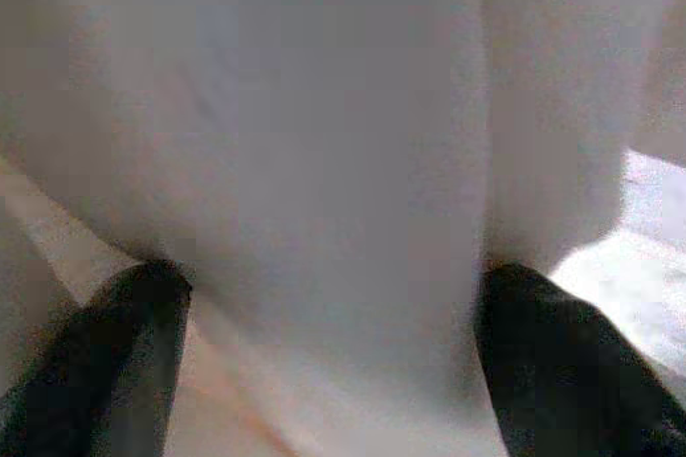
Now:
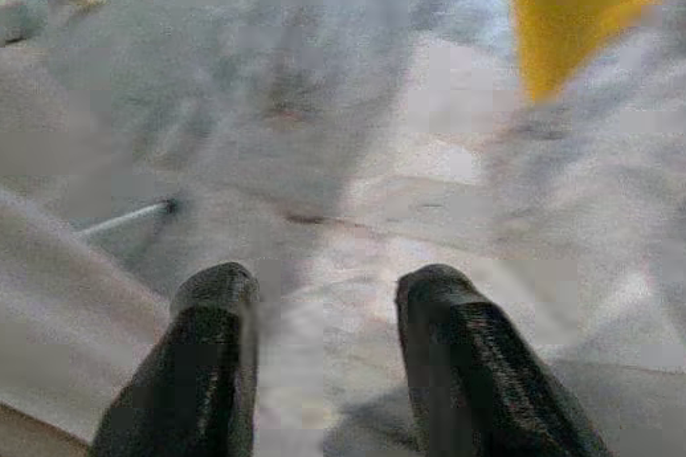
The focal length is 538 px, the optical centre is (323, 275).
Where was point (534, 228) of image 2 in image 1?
out of view
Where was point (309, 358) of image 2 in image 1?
hidden
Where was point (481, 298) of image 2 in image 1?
on the gripper
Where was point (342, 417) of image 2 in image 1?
hidden
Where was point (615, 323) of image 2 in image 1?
out of view
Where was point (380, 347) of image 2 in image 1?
hidden
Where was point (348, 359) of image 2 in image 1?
hidden
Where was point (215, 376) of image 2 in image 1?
on the gripper
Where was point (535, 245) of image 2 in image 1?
out of view
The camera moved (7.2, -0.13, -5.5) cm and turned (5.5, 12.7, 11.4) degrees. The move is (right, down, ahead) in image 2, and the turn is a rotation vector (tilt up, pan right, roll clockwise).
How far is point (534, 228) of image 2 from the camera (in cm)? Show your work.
Same point in image 1: out of view, so can't triangulate
Depth ≈ 82.3 cm
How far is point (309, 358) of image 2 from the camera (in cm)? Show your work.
Same point in image 1: hidden, so can't triangulate
Depth ≈ 82.3 cm
